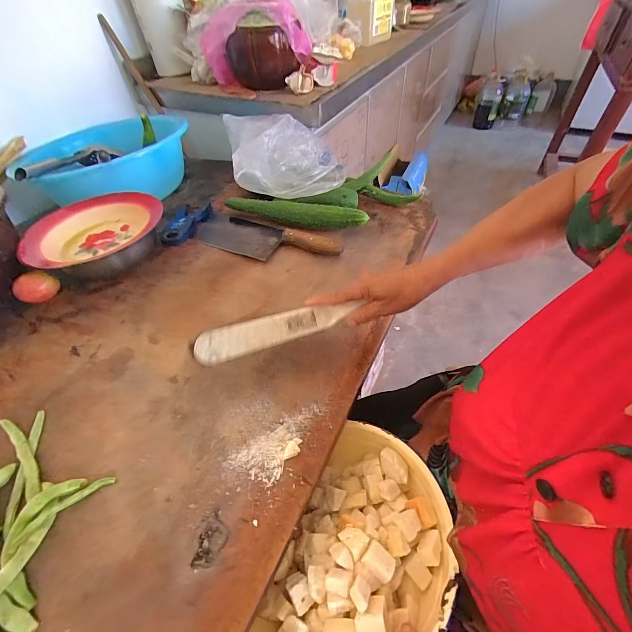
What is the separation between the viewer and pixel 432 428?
40.7 cm

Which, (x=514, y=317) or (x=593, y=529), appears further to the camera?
(x=514, y=317)

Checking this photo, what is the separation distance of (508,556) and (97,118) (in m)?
1.563

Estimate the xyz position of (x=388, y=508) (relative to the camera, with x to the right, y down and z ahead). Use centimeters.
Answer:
(8.6, 22.9, 39.1)

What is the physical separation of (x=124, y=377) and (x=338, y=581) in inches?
14.02

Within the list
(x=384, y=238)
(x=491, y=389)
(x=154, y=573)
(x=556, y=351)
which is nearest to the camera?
(x=556, y=351)

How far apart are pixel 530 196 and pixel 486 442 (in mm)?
268

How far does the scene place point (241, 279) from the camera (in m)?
0.565

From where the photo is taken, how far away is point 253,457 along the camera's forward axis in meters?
0.376

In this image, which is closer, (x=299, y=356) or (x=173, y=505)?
(x=173, y=505)

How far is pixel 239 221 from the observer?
68.8cm

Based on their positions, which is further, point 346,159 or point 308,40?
point 346,159

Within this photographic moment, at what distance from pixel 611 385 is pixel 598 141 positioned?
1.498m

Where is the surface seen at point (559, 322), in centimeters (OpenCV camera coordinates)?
(16.7, 0.5, 22.6)

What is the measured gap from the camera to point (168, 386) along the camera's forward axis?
441 mm

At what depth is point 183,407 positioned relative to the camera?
421mm

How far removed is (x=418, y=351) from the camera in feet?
4.075

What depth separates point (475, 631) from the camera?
0.335 m

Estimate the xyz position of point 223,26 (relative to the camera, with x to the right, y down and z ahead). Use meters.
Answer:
(-0.211, -0.663, 0.753)

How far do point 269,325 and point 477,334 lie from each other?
1.095 metres

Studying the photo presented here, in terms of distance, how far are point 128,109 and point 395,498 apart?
1333mm

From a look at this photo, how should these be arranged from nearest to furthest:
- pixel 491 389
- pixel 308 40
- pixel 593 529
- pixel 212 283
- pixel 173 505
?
1. pixel 593 529
2. pixel 491 389
3. pixel 173 505
4. pixel 212 283
5. pixel 308 40

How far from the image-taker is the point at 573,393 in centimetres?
19.8
